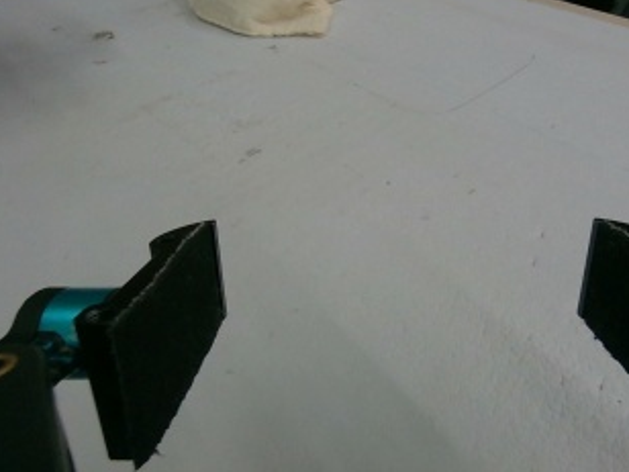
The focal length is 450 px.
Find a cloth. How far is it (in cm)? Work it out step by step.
Pixel: (264, 7)
Opposite edges: (192, 9), (331, 9)
Apparent span = 331 - 192 = 139 px
Actual span ≈ 12.7 cm
Distance from the camera = focal length × actual span / apparent span = 450 × 12.7 / 139 = 41.1 cm
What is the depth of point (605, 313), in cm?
9.2
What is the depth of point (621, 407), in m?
0.152
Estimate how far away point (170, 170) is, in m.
0.249
